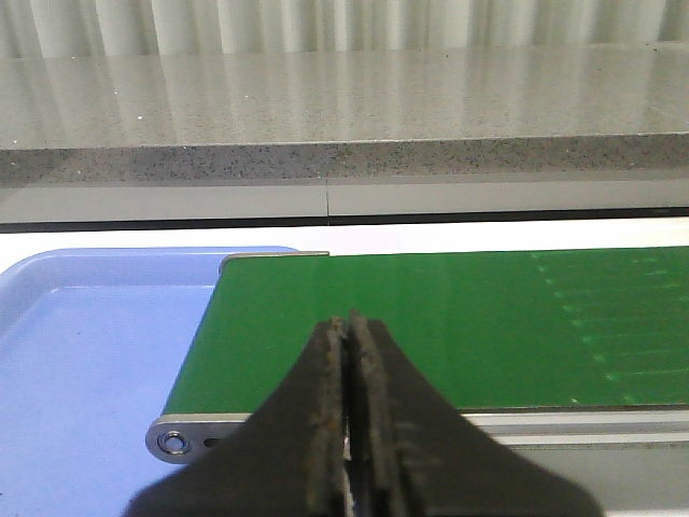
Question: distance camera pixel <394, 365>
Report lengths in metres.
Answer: about 0.090 m

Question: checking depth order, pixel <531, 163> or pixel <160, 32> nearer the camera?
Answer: pixel <531, 163>

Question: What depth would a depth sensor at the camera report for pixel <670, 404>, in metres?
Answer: about 0.249 m

